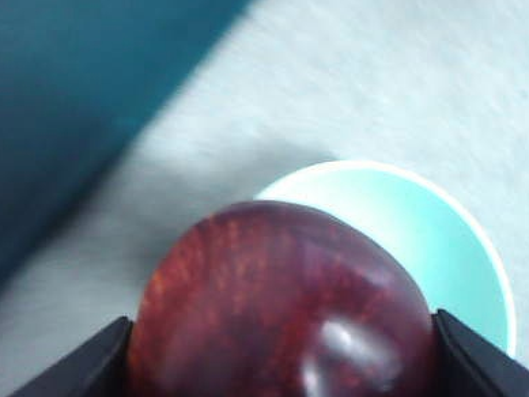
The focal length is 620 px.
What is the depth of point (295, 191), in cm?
25.8
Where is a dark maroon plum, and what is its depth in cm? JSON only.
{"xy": [282, 355], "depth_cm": 9.7}
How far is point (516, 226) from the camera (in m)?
0.320
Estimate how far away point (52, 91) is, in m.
0.286
